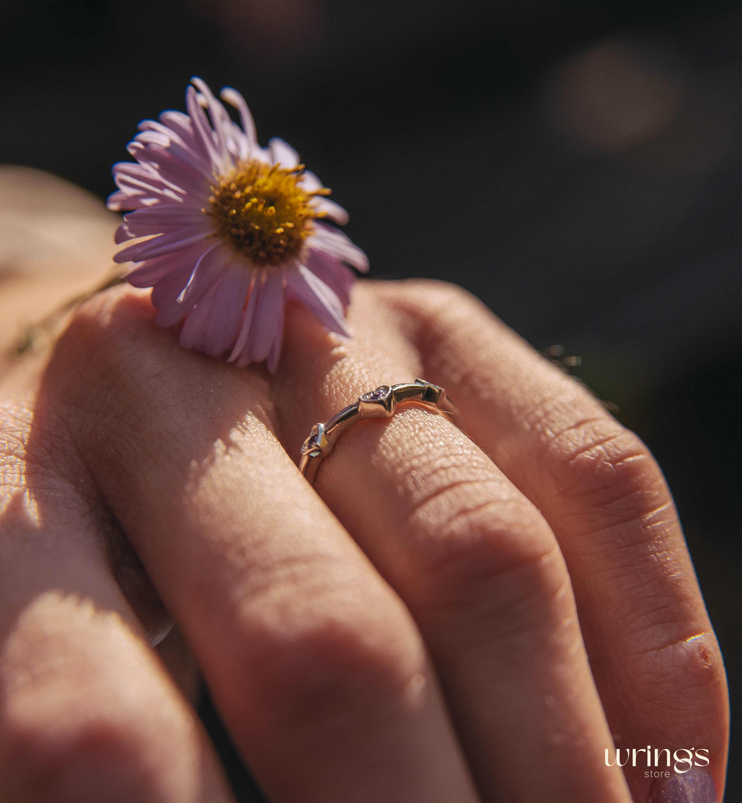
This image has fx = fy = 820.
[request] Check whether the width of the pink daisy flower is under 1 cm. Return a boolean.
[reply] false
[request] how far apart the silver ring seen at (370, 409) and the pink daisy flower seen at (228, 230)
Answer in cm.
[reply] 2.6 cm
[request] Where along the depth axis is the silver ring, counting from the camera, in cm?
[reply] Somewhere near 8.6 cm.
